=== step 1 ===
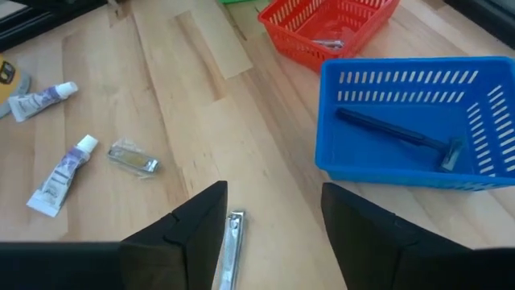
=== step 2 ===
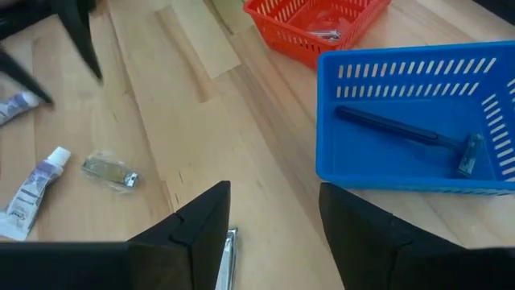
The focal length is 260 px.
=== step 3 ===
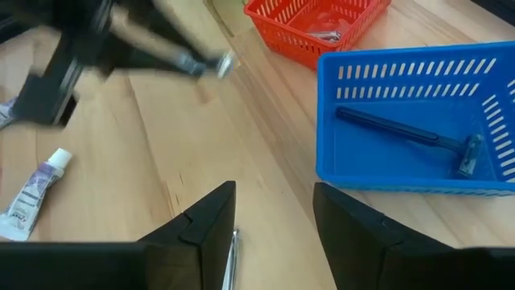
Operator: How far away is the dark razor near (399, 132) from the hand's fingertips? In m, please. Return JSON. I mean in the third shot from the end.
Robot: {"answer_m": 0.190}
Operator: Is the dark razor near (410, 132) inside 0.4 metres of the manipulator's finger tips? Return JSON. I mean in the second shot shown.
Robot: {"answer": true}
